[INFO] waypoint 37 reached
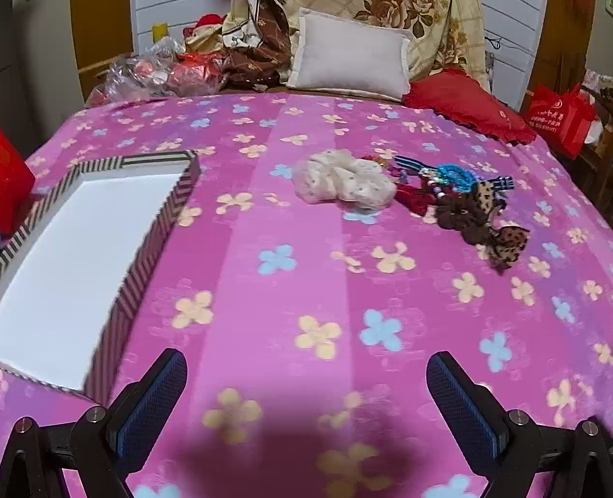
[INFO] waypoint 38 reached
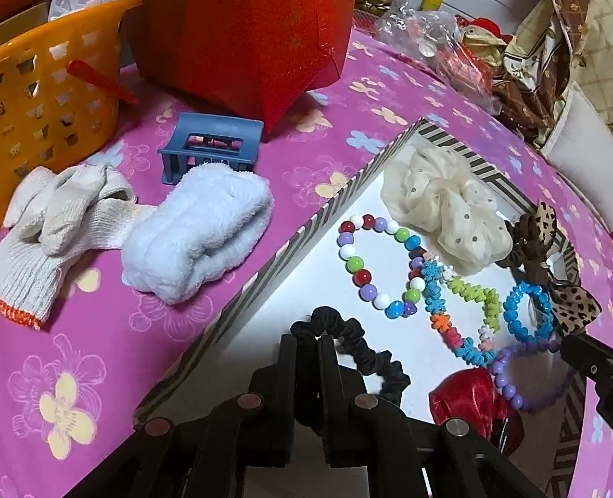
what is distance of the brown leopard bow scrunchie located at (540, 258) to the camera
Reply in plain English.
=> From the lens, the brown leopard bow scrunchie located at (540, 258) is about 20.6 centimetres away.
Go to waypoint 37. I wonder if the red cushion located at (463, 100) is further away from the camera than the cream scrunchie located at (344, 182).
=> Yes.
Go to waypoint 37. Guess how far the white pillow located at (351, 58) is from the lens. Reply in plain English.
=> The depth of the white pillow located at (351, 58) is 83.3 centimetres.
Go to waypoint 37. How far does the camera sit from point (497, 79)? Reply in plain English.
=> Point (497, 79) has a depth from the camera of 98.2 centimetres.
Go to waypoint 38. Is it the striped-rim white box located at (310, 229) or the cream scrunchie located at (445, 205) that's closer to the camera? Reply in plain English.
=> Of the striped-rim white box located at (310, 229) and the cream scrunchie located at (445, 205), the one in front from the camera's view is the striped-rim white box.
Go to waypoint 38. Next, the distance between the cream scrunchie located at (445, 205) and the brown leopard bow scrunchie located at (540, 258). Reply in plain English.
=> The real-world distance between the cream scrunchie located at (445, 205) and the brown leopard bow scrunchie located at (540, 258) is approximately 12.4 centimetres.
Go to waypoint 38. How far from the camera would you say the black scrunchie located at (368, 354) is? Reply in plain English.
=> The image puts the black scrunchie located at (368, 354) at a depth of 13.6 centimetres.
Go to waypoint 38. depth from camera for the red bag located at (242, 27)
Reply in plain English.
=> The image puts the red bag located at (242, 27) at a depth of 13.5 centimetres.
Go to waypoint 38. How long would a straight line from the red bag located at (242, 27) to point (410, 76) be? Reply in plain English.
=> The distance of the red bag located at (242, 27) from point (410, 76) is about 47.6 centimetres.
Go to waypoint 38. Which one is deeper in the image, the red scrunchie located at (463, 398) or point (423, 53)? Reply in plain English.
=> Out of point (423, 53) and the red scrunchie located at (463, 398), the one further from the camera is point (423, 53).
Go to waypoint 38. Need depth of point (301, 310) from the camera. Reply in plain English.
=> From the lens, point (301, 310) is about 15.0 centimetres away.
